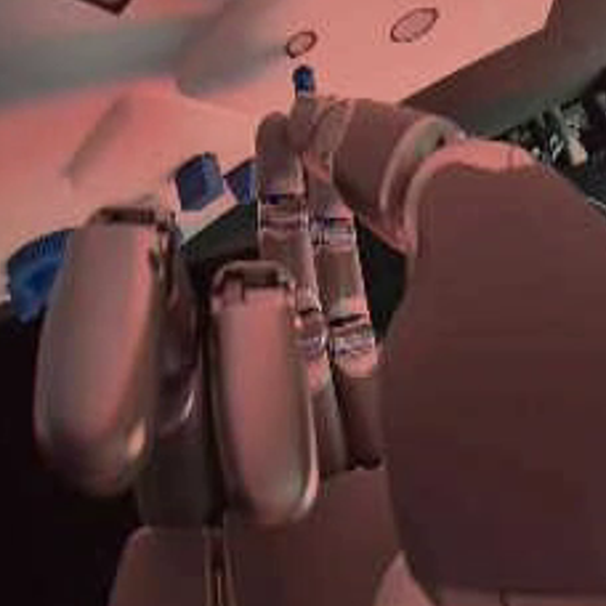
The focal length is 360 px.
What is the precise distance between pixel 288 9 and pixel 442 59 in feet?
0.418

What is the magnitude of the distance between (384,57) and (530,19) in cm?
10.8

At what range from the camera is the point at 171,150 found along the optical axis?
0.159 m

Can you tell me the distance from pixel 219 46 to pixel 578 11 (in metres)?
0.237

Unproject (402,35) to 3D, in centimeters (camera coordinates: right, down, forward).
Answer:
(4.0, -9.5, 13.6)

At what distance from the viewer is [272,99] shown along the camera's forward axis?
15.3 centimetres

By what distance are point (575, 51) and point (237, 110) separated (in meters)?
0.320

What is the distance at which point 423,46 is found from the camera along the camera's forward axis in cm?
15.3

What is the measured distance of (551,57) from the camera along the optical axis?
234 mm

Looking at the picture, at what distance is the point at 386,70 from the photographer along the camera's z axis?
0.166 m

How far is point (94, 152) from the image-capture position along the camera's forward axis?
0.135 m

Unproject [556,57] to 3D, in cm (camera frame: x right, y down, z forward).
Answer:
(22.8, -18.6, 24.0)

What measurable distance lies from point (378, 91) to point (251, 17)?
11.8 cm

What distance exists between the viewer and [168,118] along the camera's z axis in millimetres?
136

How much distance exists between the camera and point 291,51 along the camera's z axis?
120 millimetres

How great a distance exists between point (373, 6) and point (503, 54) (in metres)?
0.164

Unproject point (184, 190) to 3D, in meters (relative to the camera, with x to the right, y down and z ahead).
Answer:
(-0.061, -0.043, 0.176)

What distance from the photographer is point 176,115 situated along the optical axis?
13.7 centimetres
